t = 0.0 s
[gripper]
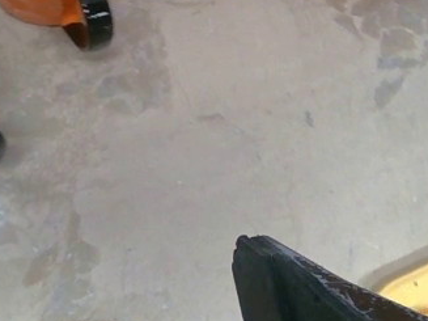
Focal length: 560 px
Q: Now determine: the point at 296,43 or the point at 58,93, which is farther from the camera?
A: point at 296,43
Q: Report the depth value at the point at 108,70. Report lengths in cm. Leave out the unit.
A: 35.7
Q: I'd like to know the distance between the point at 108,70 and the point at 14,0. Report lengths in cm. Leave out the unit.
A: 7.4
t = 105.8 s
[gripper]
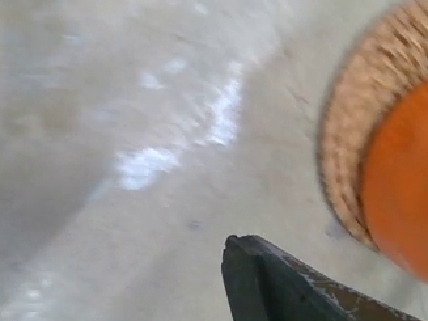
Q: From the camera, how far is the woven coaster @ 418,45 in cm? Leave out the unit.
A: 23.2
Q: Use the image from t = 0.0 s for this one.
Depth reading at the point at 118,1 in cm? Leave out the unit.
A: 36.7
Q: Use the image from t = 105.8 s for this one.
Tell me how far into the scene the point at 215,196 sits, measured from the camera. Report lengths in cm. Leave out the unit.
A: 21.1
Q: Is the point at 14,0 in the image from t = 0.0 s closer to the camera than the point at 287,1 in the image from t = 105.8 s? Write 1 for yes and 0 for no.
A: 0
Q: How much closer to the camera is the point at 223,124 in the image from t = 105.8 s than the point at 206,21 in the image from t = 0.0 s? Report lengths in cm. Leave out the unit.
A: 17.9
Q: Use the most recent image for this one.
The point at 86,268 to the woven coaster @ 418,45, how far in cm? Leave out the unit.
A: 15.1
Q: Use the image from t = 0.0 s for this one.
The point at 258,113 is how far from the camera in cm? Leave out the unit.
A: 38.8
